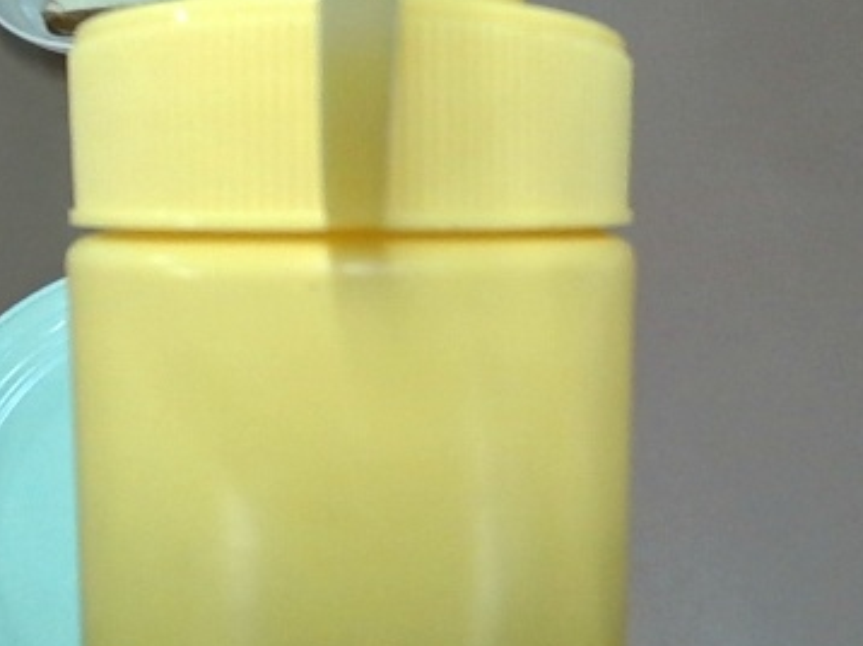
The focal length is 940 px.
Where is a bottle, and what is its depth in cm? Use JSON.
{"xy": [355, 437], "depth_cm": 7.8}
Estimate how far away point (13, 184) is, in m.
0.477
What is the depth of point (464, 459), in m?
0.080
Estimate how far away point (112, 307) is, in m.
0.082
